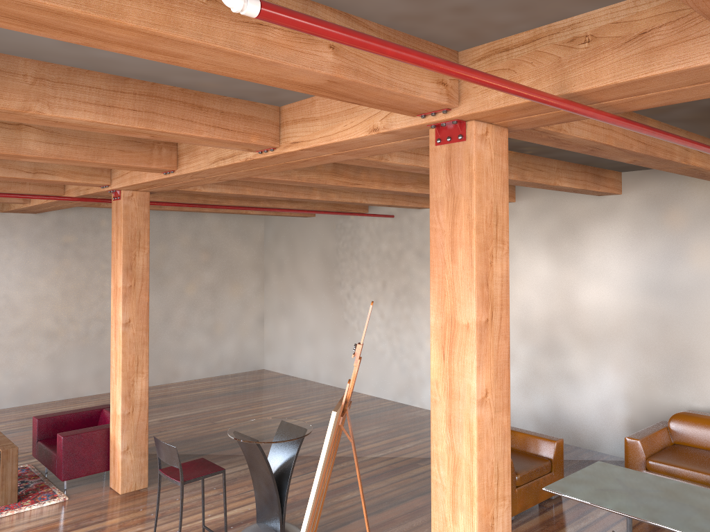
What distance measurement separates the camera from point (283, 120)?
3984 millimetres

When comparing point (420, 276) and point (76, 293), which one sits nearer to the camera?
point (420, 276)

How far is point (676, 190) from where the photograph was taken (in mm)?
6865

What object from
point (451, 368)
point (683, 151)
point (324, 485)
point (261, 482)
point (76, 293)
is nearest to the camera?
point (451, 368)

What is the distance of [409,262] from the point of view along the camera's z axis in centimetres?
986

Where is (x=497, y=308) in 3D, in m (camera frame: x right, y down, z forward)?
(0.72, 0.36, 3.09)

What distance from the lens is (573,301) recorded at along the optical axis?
7.76 meters

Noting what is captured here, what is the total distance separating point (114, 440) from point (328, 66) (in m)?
5.35

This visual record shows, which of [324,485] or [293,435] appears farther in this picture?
[293,435]

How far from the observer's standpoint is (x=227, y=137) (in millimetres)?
3740

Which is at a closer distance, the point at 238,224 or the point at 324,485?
the point at 324,485

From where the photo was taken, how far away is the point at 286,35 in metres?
2.24

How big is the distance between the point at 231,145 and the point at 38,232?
7.53m

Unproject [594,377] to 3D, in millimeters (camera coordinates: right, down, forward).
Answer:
(2941, 1715, 7540)

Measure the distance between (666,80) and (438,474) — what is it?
6.91 feet

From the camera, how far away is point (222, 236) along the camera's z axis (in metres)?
12.3

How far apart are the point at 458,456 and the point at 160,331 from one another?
9.34 meters

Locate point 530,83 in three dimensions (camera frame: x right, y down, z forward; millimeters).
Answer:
(751, -662, 2634)

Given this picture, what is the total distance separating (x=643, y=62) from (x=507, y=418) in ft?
5.94

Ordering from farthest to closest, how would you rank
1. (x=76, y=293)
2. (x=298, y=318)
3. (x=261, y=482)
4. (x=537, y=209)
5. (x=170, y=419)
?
(x=298, y=318)
(x=76, y=293)
(x=170, y=419)
(x=537, y=209)
(x=261, y=482)

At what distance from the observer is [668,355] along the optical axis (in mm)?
6898

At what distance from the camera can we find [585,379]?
7627 millimetres

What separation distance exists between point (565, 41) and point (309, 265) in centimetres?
953
